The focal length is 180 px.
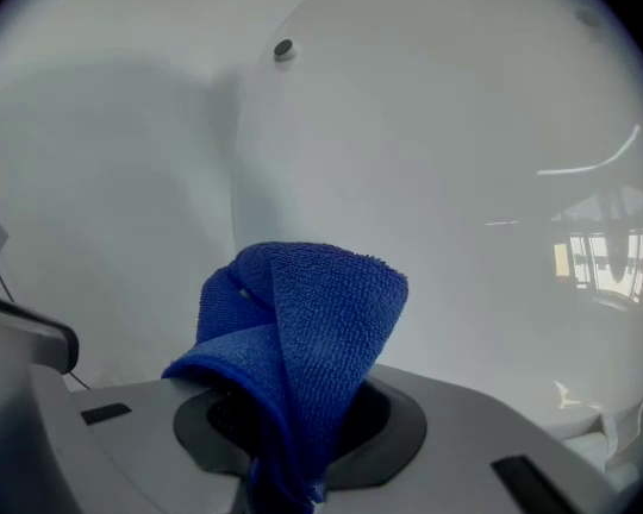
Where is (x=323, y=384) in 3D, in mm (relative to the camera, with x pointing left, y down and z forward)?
(-2, 52, 64)

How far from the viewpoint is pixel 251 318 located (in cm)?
9.6

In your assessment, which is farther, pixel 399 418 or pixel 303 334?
pixel 303 334

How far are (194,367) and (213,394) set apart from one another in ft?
0.051

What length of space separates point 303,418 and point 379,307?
0.060 metres

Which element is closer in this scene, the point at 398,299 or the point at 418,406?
the point at 418,406

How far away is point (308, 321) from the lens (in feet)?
0.248

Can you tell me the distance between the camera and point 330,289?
0.256 feet

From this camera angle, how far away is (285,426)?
2.41 inches

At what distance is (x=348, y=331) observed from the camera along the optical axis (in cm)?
7.2

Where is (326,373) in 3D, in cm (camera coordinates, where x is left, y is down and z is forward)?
(-0.3, 4.6, 6.4)

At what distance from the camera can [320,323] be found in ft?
0.245

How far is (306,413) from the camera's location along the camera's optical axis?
0.062m

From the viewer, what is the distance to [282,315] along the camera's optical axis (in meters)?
0.080

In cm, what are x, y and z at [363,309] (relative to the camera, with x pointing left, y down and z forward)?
(-1.8, 2.2, 7.4)

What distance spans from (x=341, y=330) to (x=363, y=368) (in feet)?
0.060

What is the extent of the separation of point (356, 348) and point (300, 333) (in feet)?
0.080

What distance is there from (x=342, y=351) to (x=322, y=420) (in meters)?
0.034

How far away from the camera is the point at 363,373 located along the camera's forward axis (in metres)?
0.065

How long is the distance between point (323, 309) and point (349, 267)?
22mm
